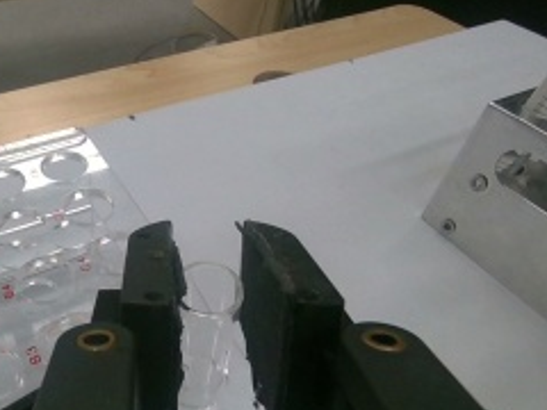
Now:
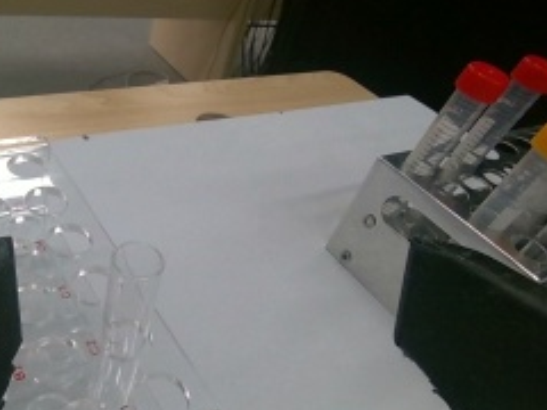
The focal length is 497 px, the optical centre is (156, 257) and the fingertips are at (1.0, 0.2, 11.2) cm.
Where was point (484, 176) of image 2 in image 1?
out of view
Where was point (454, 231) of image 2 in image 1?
out of view
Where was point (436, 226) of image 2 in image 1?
out of view
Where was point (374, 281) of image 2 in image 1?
[489, 254]
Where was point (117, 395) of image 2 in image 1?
out of view
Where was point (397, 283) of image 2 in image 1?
[523, 256]
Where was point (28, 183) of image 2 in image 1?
[66, 185]
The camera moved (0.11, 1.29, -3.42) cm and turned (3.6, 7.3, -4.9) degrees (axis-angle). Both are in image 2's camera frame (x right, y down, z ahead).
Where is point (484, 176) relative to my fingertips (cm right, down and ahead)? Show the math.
Match in image 1: out of view, so can't triangulate
Depth ≈ 28.8 cm
Right of the camera ≈ 19.2 cm
Down from the camera ≈ -4.7 cm
From the fingertips = (right, down, depth) − fingertips = (19.2, -4.7, 28.8) − (1.0, 0.2, 11.2) = (18.2, -4.9, 17.6) cm
Is that point where the fingertips would close? no
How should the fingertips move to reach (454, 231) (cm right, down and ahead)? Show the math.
Match in image 1: out of view, so can't triangulate
Depth ≈ 25.4 cm
Right of the camera ≈ 15.4 cm
Down from the camera ≈ -1.4 cm
From the fingertips = (right, down, depth) − fingertips = (15.4, -1.4, 25.4) − (1.0, 0.2, 11.2) = (14.4, -1.6, 14.2) cm
Is that point where the fingertips would close? no
